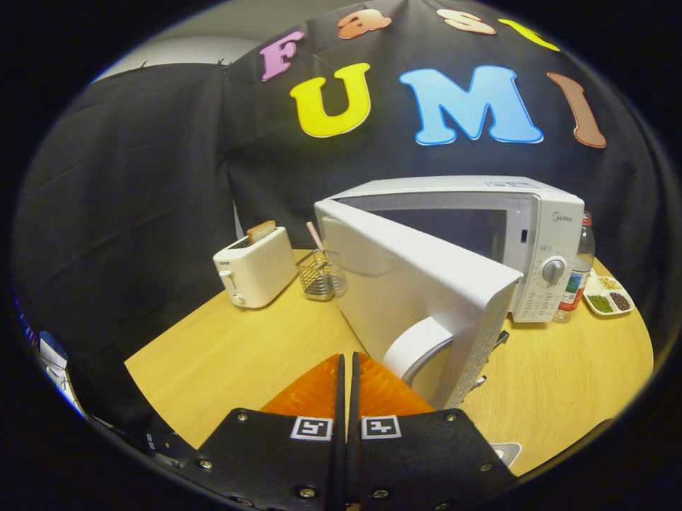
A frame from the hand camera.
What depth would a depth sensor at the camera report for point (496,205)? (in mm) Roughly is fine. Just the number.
240

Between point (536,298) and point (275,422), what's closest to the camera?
point (275,422)

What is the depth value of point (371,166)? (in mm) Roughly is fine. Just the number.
637

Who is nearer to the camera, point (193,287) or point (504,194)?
point (504,194)

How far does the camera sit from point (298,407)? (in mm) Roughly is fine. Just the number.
79

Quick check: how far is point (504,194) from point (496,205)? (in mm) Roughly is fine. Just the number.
21

